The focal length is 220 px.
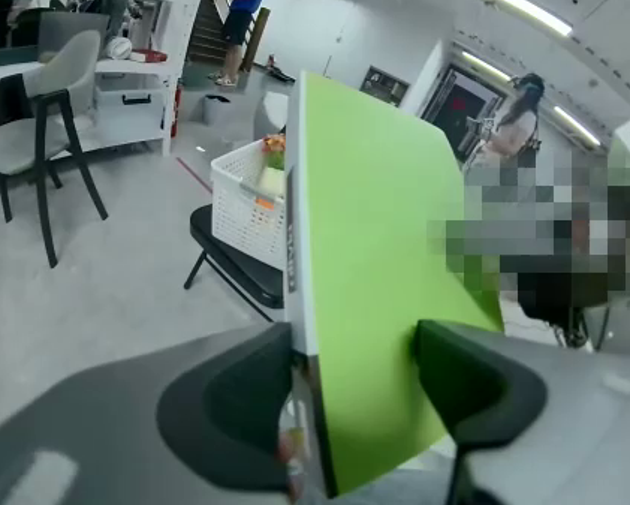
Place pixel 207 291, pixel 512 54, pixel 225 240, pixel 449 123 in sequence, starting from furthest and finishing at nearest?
pixel 449 123
pixel 512 54
pixel 207 291
pixel 225 240

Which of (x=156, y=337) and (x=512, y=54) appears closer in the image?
(x=156, y=337)

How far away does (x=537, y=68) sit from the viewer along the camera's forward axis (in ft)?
6.419

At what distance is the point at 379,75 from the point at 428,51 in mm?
1031

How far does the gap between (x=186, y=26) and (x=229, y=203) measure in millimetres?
1746

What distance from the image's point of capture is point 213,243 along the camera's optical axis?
0.582 meters

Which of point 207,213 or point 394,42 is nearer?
point 207,213

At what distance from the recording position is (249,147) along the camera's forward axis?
1.819 feet

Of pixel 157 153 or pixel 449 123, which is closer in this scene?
pixel 157 153

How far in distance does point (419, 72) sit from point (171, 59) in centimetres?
387.5

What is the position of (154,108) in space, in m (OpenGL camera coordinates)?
(-1.014, 0.811, -1.084)

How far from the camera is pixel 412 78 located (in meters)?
3.050

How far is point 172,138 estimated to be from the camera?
1557 mm

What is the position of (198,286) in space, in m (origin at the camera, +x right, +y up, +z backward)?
(-0.482, -0.151, -0.917)

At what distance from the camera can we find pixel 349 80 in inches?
142.88

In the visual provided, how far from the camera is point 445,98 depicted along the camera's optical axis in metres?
4.814

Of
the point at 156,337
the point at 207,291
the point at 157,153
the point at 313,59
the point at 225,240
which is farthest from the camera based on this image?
the point at 313,59

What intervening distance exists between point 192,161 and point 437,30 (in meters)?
4.432

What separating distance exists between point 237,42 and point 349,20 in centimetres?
287.4

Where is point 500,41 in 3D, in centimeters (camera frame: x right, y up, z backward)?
(312.9, 358.8, -201.0)

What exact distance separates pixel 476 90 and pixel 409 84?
3.309 m

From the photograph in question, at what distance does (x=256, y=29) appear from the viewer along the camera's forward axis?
289.6 centimetres

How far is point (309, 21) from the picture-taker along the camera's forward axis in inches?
132.36
